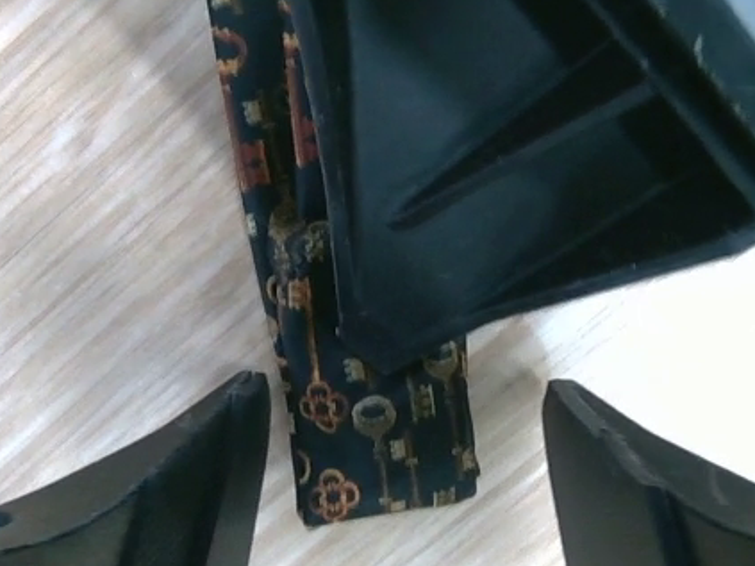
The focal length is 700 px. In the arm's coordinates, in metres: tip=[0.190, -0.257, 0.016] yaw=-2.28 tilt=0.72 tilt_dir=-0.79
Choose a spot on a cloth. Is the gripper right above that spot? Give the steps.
Cloth: at (381, 440)
Where the gripper would land: (405, 395)
Error right in the image ≈ -0.006 m
Error up in the image ≈ -0.007 m
Image right, in the arm's axes = (cos(yaw), sin(yaw)) = (cos(-2.28), sin(-2.28)) = (-0.651, -0.759)
Image up, in the arm's axes = (-sin(yaw), cos(yaw)) = (0.759, -0.651)
Move = error right · image right + error up · image up = -0.006 · (-0.651, -0.759) + (-0.007) · (0.759, -0.651) = (-0.001, 0.009) m
Target = tip + move = (0.190, -0.257) + (-0.001, 0.009) = (0.189, -0.248) m
Distance to move = √((-0.001)² + 0.009²) = 0.009 m
Lined up (within 0.02 m)? 0.009 < 0.02, so yes
